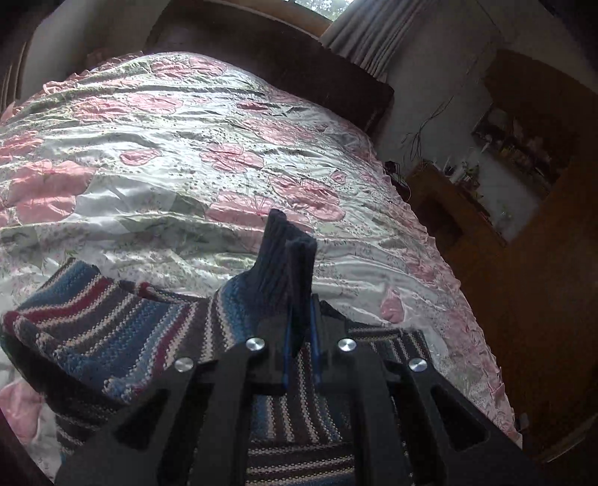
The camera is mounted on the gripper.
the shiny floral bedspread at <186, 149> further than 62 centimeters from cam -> No.
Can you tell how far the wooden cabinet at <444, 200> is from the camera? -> 167.1 centimeters.
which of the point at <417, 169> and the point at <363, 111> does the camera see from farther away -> The point at <417, 169>.
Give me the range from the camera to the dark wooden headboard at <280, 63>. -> 111.9 centimeters.
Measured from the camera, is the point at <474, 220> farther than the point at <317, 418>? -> Yes.
